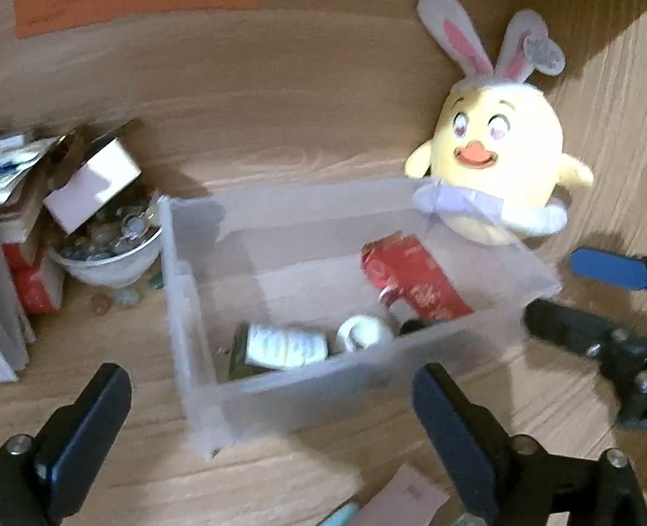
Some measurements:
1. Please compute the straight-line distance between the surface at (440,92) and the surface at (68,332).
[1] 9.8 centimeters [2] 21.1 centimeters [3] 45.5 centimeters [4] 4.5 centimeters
[3] 45.5 centimeters
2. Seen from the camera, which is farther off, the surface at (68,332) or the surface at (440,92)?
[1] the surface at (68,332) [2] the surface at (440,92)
[2] the surface at (440,92)
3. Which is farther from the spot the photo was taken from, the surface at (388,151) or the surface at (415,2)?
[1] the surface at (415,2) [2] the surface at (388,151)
[2] the surface at (388,151)
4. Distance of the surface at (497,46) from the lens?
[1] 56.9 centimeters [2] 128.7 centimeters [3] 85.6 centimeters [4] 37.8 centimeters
[4] 37.8 centimeters
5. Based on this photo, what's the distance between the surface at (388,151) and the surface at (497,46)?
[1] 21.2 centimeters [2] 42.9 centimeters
[1] 21.2 centimeters
